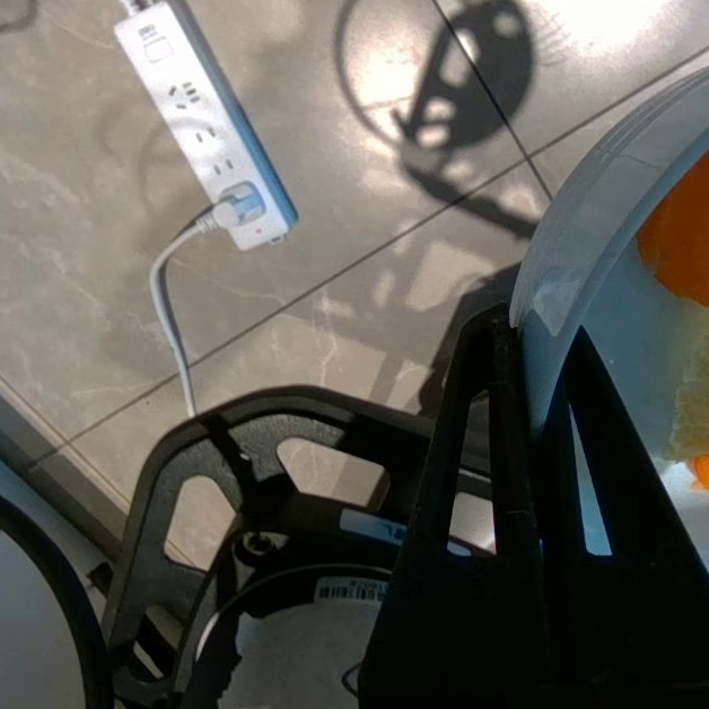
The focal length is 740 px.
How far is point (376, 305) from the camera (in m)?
0.724
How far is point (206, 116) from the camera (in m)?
0.616
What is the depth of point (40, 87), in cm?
63.9
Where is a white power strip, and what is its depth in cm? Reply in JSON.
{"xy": [158, 34], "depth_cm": 58.8}
